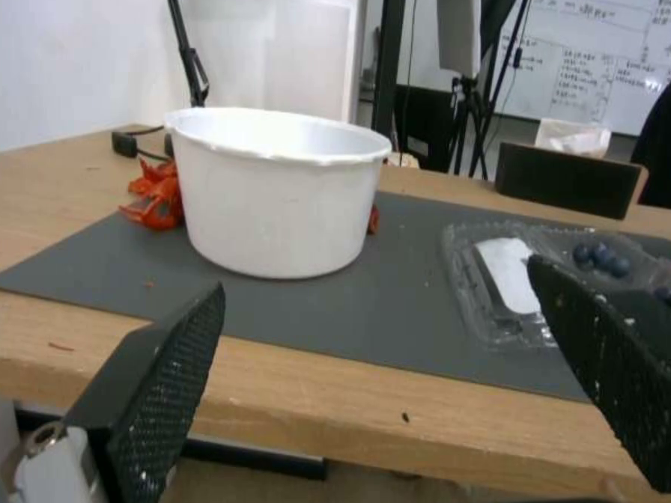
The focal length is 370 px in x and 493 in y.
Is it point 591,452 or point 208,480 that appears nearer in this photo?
point 591,452

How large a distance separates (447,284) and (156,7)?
0.758 metres

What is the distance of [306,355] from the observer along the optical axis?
254 mm

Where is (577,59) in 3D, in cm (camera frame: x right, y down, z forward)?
(156.8, -93.6, 230.6)

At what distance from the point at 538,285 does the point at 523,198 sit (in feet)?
2.218

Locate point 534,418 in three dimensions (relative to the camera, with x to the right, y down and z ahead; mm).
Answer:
(125, 79, 226)

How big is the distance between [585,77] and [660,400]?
2.901 m

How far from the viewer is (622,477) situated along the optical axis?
0.651 feet

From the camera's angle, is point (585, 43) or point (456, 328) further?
point (585, 43)

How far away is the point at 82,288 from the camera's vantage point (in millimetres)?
288

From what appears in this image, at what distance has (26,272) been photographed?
0.969 feet

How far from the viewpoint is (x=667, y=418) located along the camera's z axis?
0.222 ft

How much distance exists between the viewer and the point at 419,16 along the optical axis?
250.1cm

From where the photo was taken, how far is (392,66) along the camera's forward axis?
2.982 feet

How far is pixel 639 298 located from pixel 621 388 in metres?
0.019

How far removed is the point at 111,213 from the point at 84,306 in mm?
173

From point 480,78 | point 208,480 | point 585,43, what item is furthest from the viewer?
point 585,43

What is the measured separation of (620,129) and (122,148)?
296.3 cm

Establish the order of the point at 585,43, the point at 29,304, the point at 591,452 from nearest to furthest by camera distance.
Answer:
the point at 591,452
the point at 29,304
the point at 585,43

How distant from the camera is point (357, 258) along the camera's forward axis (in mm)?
388

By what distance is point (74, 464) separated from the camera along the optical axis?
0.061 m

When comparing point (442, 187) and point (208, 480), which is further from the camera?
point (208, 480)

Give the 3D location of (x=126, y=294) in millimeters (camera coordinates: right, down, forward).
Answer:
(-165, 25, 289)
